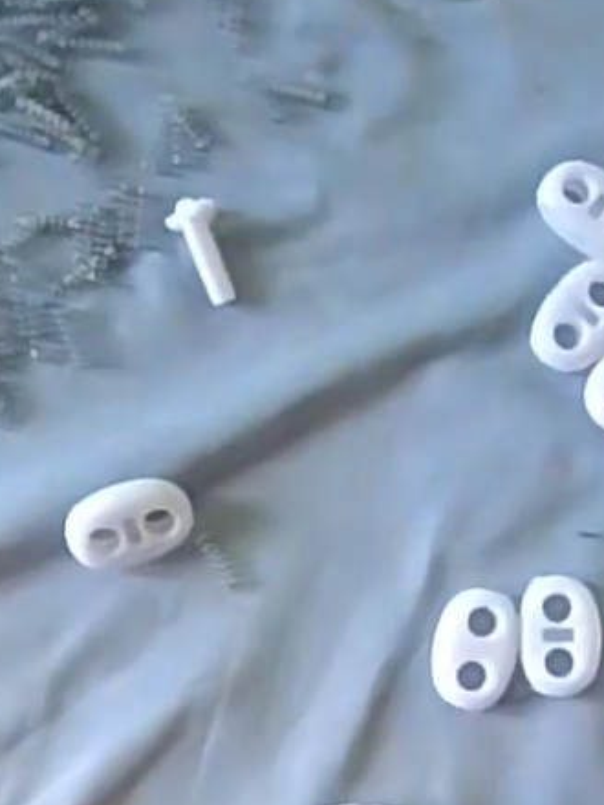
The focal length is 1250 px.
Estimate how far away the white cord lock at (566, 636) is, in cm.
23.2
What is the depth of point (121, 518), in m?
0.22
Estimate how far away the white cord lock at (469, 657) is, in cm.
23.2
